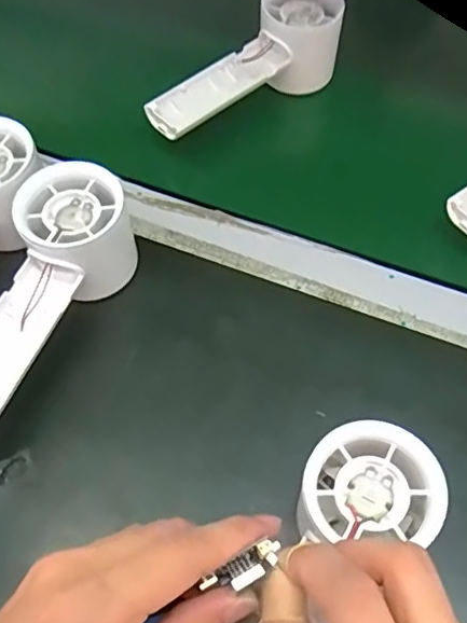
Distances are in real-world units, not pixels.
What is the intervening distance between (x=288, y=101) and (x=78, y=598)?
15.00 inches

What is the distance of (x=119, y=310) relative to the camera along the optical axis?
34.9cm

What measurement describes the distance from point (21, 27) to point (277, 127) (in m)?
0.286

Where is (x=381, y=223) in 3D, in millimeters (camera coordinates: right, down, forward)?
(126, -75, 511)

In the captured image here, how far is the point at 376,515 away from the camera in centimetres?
24.5

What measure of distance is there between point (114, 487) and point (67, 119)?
43.8 centimetres

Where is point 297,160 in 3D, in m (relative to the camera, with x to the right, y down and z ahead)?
(0.051, -0.121, 0.486)

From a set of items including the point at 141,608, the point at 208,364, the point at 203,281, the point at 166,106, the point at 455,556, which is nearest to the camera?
the point at 141,608

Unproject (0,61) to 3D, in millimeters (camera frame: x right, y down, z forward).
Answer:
(-219, -235, 582)

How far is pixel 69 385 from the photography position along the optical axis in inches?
12.95

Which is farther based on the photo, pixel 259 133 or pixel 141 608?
pixel 259 133

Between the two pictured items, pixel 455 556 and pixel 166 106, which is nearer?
pixel 455 556

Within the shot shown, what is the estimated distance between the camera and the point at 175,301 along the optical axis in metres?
0.349

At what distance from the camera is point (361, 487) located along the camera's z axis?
9.86 inches

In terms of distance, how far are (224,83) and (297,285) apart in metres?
0.165

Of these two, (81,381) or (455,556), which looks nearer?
(455,556)

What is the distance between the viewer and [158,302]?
0.349 metres

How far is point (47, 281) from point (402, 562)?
22.5 cm

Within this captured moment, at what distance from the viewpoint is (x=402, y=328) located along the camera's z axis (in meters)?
0.342

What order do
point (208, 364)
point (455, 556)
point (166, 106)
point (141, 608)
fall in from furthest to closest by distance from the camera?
point (166, 106), point (208, 364), point (455, 556), point (141, 608)

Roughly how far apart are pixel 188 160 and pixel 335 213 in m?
0.132

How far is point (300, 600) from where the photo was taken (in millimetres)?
206

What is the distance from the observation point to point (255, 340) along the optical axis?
1.088ft
